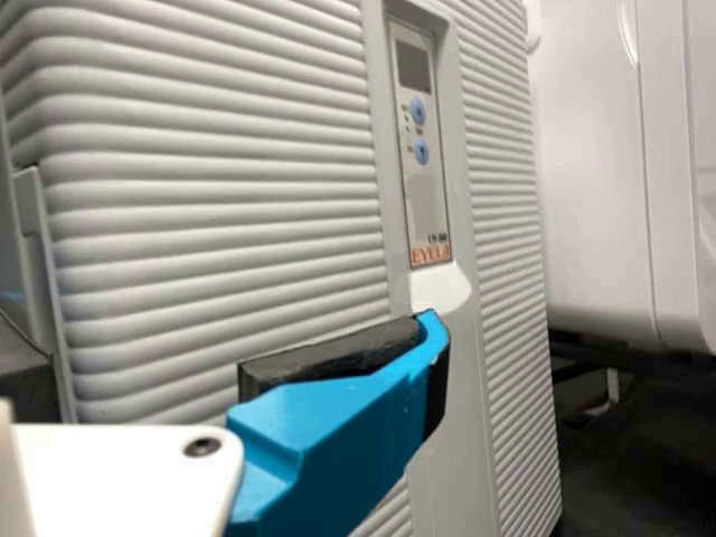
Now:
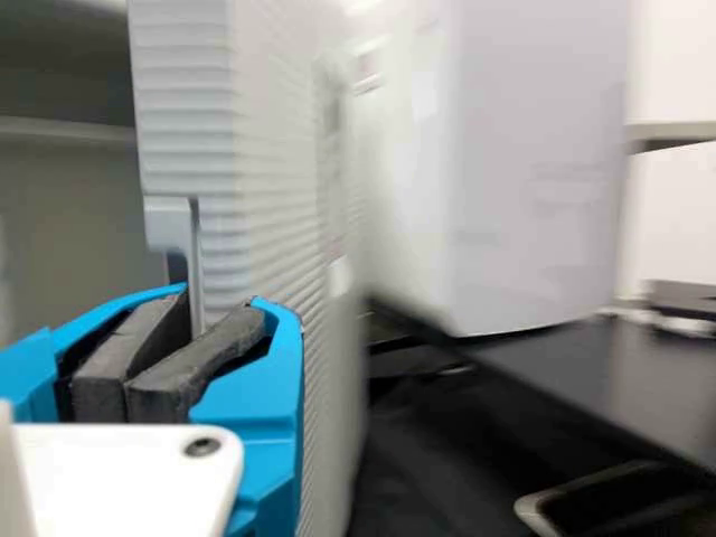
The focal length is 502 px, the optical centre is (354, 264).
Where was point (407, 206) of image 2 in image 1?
[593, 181]
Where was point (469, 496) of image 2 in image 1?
out of view
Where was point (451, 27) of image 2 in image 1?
out of view
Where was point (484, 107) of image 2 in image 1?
[705, 32]
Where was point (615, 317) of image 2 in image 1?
out of view
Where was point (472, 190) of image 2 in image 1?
[706, 140]
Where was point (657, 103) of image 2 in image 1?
out of view
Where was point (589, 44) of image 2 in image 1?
out of view
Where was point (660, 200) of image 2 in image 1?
out of view
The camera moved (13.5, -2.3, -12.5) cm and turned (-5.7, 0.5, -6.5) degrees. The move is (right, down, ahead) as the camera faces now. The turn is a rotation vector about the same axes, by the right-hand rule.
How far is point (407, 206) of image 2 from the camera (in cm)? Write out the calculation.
Match in image 1: (593, 181)
Lens distortion: small
Corrected for the turn = (593, 181) rotated by (5.7, -0.5, 6.5) degrees = (603, 157)
Parallax in x = 603 - 407 = 196 px
Pixels from centre = 603 - 354 = 249 px
Depth = (focal length * move right - pixels from centre * move ahead) / parallax = (502 * 13.5 - 249 * (-12.5)) / 196 = (6777 - (-3112.5)) / 196 = 9889.5 / 196 = 50.5 cm
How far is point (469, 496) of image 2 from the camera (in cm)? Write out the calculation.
Match in image 1: out of view, so can't triangulate
Estimated depth ~ 49.1 cm
